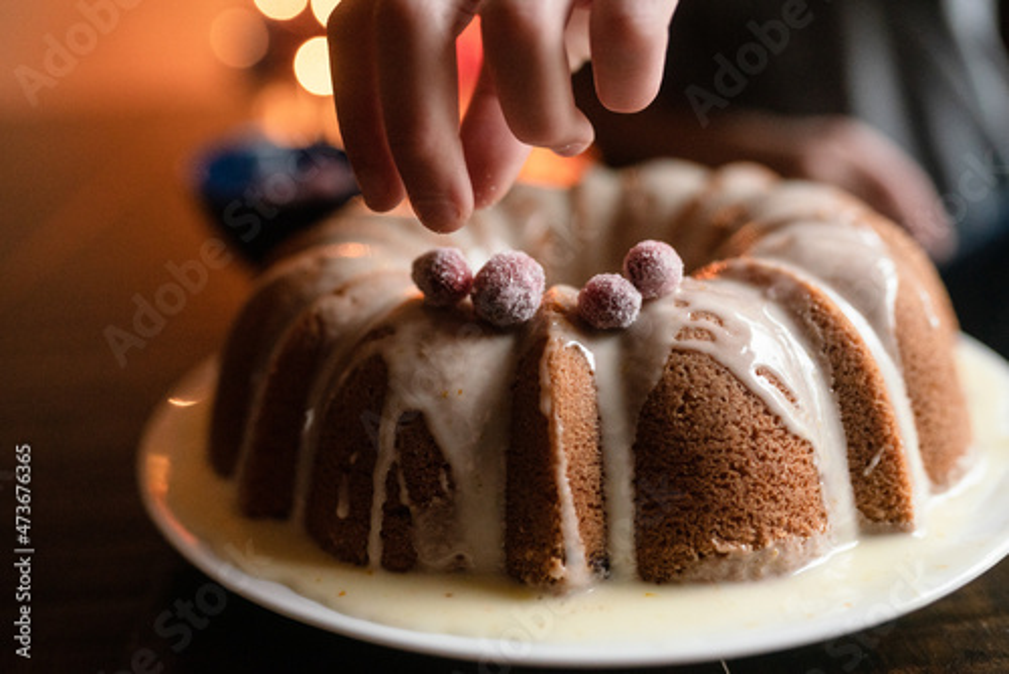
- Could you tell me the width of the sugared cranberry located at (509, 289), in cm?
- about 2.0 cm
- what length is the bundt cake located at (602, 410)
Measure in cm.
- about 21.8 cm
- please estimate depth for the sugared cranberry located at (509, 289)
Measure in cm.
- about 44.5 cm
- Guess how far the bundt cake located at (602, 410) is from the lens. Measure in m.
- about 0.445 m
